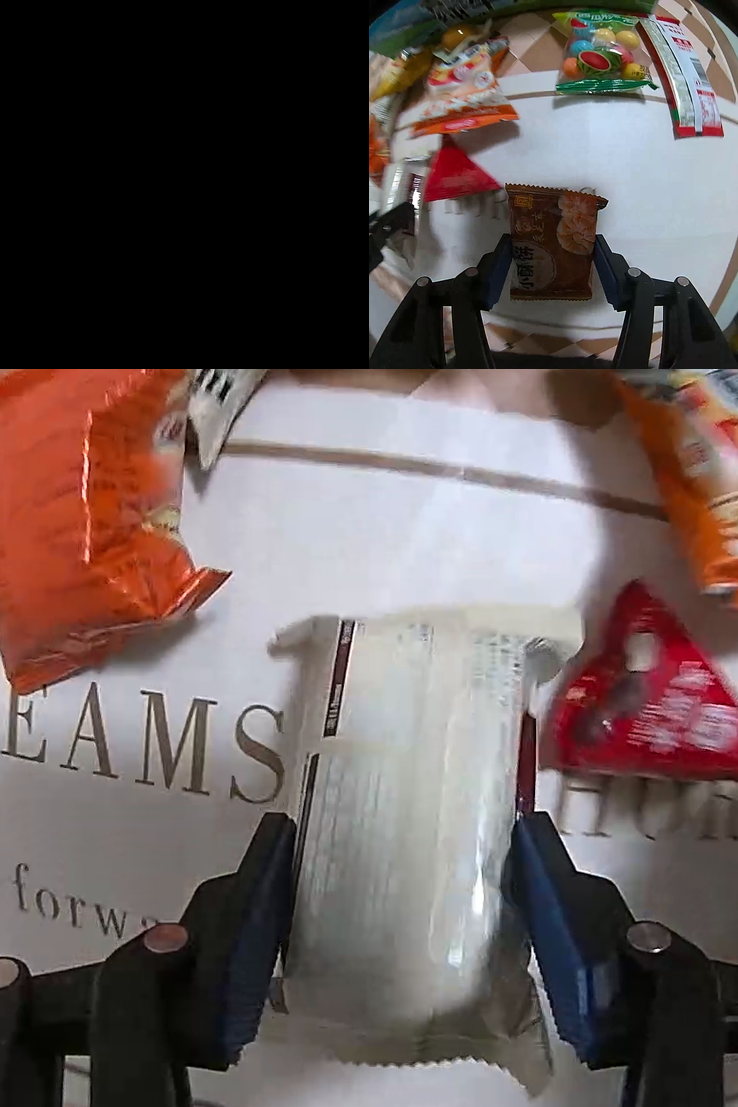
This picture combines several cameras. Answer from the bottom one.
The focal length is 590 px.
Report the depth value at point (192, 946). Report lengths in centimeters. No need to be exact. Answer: 8
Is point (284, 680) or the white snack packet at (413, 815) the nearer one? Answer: white snack packet at (413, 815)
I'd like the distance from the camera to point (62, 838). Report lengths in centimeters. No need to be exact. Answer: 17
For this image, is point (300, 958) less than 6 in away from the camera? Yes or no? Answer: Yes.
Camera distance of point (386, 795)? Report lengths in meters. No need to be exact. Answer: 0.12
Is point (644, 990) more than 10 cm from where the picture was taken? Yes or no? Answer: No.
